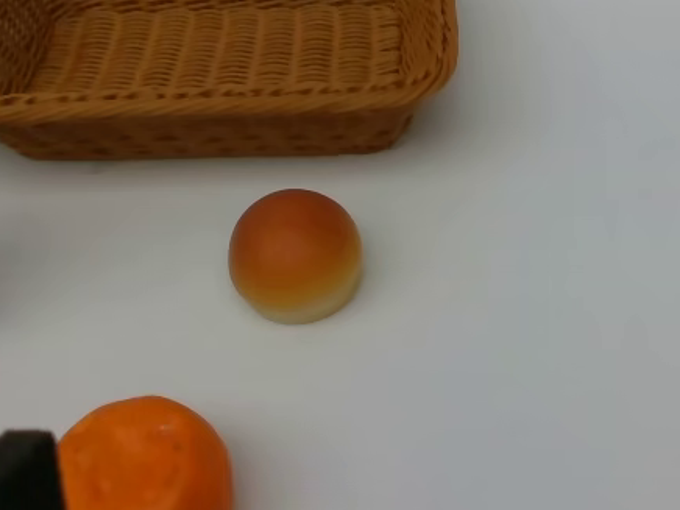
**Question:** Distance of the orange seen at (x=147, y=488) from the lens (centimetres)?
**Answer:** Approximately 36.7 cm.

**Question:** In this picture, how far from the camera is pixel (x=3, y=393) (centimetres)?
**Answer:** Approximately 46.9 cm.

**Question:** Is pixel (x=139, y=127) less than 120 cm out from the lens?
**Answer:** Yes.

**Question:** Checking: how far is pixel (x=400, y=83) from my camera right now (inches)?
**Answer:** Approximately 19.6 in.

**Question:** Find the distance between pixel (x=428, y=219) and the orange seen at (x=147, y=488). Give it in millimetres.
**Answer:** Approximately 223 mm.

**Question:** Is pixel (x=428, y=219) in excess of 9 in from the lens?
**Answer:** Yes.

